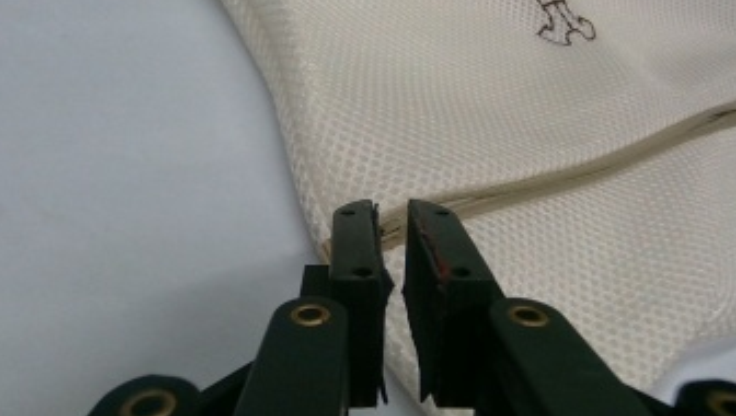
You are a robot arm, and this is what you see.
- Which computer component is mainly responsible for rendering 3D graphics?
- The graphics card (GPU)
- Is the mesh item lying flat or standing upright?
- Lying flat
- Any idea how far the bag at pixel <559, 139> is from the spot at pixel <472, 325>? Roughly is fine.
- Somewhere around 161 millimetres.
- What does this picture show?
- A dark two-fingered gripper is positioned over a white mesh item with a zipper-like strip, lying on a pale surface.
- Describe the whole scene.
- A white mesh fabric item with a beige seam or zipper running across it lies on a plain, pale surface. Two dark gripper fingers with brass-coloured rings at their joints reach in from the bottom, and part of a dark line design is visible on the fabric near the top.
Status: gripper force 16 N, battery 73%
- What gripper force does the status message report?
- The reported gripper force is 16 N.
